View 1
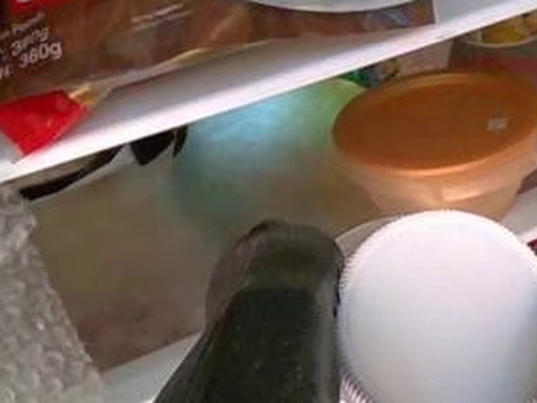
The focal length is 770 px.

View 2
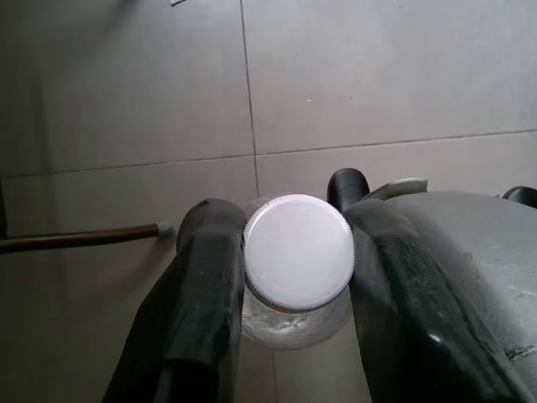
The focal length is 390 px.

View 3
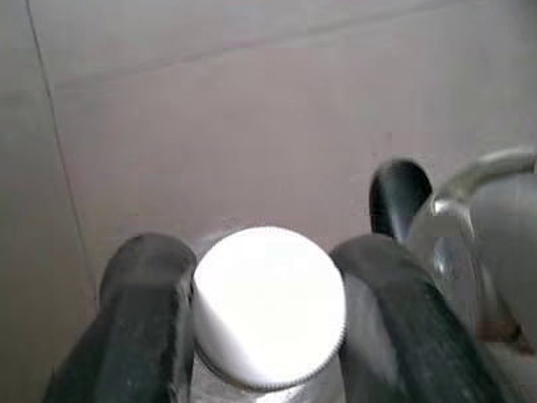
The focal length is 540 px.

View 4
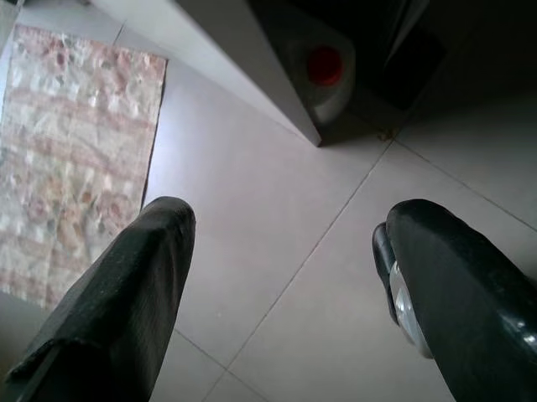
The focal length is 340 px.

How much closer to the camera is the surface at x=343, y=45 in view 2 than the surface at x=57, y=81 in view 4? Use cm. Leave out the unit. 13.1
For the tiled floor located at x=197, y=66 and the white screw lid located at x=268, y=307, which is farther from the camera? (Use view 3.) tiled floor
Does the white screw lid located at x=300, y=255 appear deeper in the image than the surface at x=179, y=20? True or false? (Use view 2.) False.
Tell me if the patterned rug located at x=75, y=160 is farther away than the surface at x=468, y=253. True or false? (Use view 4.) True.
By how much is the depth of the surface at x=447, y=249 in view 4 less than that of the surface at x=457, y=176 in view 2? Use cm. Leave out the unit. 56.2
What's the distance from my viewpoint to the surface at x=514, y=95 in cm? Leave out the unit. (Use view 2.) 62.0
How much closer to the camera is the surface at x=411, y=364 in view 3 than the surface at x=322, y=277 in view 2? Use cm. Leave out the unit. 2.3
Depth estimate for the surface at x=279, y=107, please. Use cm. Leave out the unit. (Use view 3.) 61.3
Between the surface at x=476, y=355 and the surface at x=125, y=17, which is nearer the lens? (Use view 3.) surface at x=476, y=355
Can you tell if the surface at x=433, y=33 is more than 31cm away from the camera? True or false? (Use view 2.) True.
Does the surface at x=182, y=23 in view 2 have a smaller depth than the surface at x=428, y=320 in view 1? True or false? False.
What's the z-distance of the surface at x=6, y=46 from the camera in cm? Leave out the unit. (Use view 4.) 77.5
